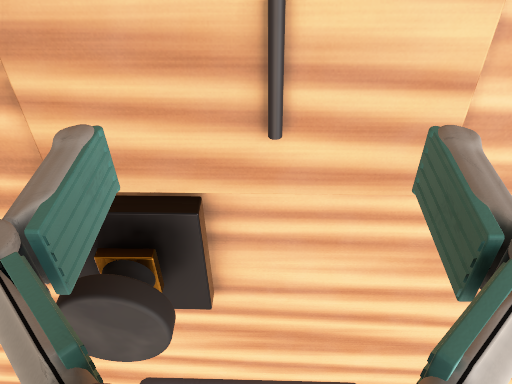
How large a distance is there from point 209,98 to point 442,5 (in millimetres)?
147

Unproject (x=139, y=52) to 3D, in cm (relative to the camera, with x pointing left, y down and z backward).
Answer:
(7.1, -8.5, -26.8)

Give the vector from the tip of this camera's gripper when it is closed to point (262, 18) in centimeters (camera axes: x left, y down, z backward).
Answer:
(-0.1, -8.9, -11.6)

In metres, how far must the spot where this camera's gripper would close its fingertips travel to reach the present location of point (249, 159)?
0.183

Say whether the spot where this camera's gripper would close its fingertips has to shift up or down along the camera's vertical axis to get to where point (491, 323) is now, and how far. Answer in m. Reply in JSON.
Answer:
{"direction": "down", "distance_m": 0.034}

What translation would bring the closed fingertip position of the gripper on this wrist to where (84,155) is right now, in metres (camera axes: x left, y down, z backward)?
(0.049, 0.001, 0.017)

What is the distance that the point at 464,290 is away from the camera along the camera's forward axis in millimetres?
106

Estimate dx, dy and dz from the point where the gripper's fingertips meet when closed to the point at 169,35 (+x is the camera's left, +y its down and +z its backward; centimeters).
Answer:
(5.4, -8.3, -12.5)

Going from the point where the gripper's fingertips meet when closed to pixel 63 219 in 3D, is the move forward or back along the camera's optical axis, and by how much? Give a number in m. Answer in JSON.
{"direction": "back", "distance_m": 0.029}

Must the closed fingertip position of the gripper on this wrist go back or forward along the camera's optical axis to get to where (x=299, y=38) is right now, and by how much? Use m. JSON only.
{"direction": "forward", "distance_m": 0.123}

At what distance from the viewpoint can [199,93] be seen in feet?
0.935

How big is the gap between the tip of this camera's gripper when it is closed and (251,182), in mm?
197

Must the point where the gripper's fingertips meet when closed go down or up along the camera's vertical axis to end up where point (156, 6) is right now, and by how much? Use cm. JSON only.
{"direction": "up", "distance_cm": 9.5}

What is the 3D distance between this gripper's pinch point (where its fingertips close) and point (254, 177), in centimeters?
19.4

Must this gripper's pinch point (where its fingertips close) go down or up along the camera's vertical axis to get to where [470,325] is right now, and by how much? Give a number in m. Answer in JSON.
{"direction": "down", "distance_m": 0.034}

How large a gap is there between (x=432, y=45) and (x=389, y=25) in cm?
3.0

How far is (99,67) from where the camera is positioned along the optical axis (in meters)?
0.276

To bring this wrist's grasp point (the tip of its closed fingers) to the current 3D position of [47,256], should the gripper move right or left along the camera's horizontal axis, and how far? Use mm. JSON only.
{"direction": "left", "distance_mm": 51}

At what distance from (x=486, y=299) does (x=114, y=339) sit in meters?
0.315

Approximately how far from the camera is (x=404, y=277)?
417 mm
